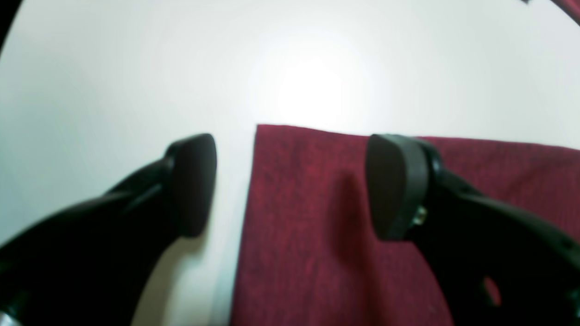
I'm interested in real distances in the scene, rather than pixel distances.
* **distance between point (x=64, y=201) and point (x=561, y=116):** 31cm.
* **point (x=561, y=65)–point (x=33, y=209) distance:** 34cm.
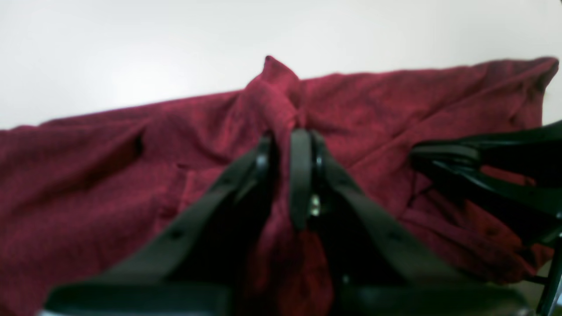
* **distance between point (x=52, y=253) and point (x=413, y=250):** 18cm.
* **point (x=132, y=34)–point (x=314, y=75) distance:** 14cm.
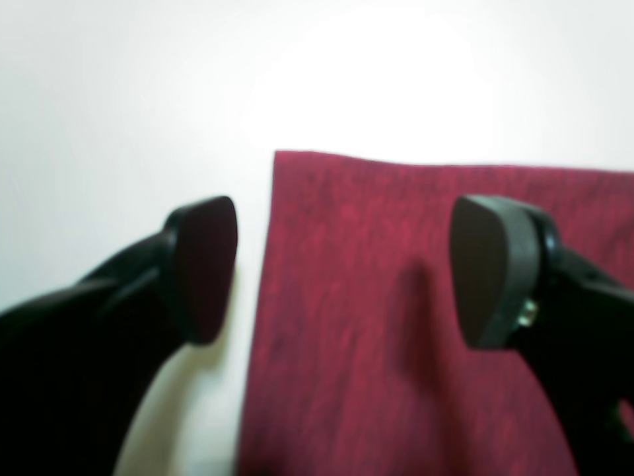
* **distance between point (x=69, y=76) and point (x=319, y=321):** 17cm.
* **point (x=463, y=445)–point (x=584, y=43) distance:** 20cm.
